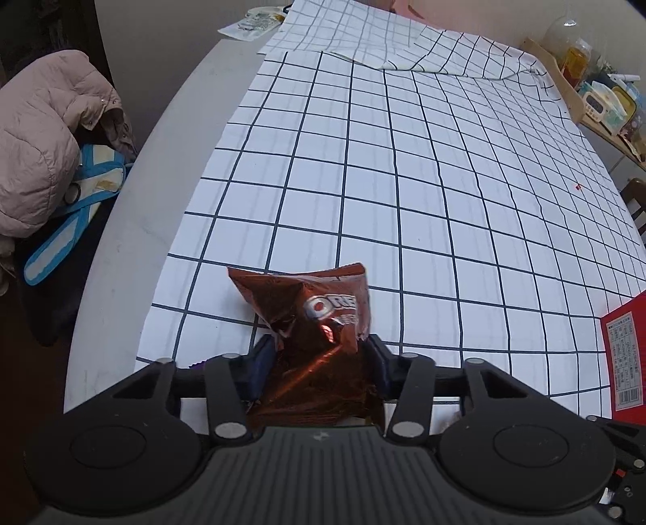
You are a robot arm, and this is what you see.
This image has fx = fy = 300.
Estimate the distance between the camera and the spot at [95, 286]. 0.182 meters
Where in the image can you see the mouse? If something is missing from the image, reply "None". None
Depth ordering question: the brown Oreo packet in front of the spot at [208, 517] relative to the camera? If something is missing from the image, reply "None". No
